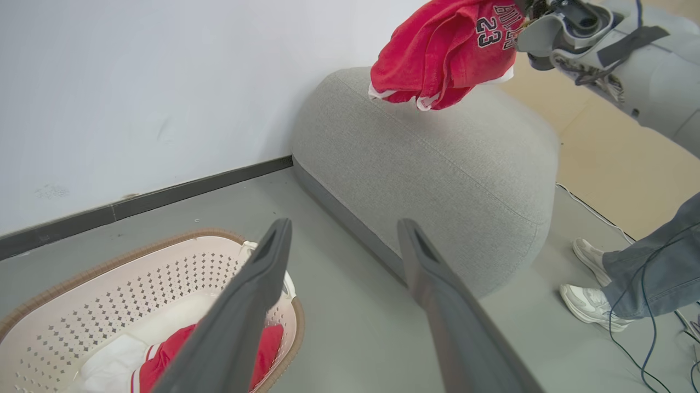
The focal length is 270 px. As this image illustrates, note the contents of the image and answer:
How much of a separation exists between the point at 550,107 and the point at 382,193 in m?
1.708

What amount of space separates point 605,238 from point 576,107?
79.9cm

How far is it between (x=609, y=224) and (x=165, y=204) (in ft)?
7.571

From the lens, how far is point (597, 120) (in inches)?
61.11

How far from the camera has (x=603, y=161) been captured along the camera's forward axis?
62.97 inches

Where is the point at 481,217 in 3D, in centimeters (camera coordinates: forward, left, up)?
(45.3, -22.1, -3.6)

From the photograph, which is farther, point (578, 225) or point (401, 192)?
point (578, 225)

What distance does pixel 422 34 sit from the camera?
1.093ft

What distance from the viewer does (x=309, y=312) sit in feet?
1.748

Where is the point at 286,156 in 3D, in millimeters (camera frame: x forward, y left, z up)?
(778, 186, 117)

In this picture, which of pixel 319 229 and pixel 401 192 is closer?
pixel 401 192

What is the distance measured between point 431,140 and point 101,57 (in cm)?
50.1

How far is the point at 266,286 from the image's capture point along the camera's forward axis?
0.265 ft

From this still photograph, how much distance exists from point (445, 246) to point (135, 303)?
505mm

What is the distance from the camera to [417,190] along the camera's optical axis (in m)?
0.499

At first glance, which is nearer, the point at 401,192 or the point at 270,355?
the point at 270,355

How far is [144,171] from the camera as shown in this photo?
0.483 meters

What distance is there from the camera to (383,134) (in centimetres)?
51.3

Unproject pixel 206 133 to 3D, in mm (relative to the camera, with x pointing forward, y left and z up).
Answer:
(525, 285, 126)

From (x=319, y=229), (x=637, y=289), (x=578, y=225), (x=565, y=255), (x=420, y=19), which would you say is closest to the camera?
(x=420, y=19)

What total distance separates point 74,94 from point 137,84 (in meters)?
0.076

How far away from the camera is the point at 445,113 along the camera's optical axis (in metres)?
0.534

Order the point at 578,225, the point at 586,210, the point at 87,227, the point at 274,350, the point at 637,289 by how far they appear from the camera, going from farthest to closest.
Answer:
the point at 586,210 → the point at 578,225 → the point at 637,289 → the point at 87,227 → the point at 274,350
